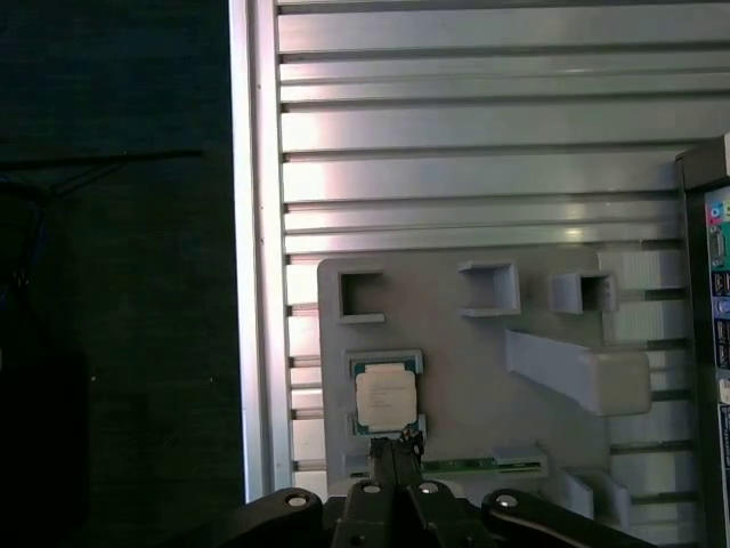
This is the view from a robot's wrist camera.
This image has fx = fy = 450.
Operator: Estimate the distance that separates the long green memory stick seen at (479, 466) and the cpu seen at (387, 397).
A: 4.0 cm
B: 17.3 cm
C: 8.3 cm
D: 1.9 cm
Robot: C
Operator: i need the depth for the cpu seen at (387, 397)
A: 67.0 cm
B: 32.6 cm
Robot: B
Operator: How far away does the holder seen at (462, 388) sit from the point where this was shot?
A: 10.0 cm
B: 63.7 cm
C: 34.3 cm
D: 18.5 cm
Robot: C
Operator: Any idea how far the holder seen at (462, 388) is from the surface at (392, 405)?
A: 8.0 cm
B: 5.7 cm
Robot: B
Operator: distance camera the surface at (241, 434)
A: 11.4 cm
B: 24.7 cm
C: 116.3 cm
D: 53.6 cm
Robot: C
